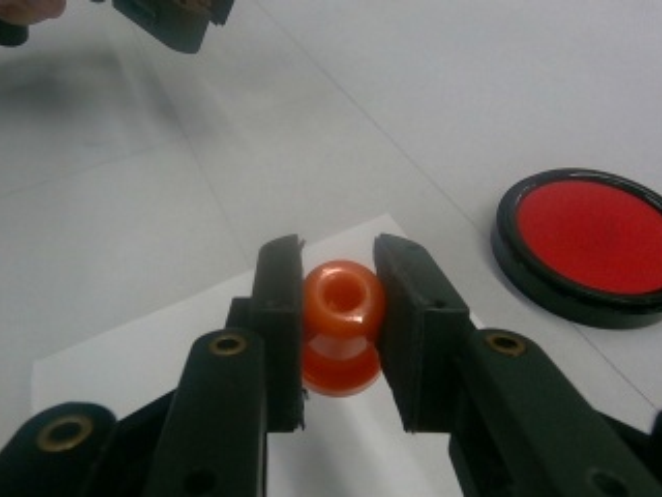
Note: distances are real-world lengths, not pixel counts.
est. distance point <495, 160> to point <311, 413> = 146 millimeters
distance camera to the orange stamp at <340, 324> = 86 millimeters
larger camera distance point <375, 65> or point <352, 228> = point <375, 65>
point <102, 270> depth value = 179 millimeters
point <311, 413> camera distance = 143 millimeters
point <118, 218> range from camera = 198 millimeters
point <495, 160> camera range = 218 millimeters
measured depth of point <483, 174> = 212 millimeters
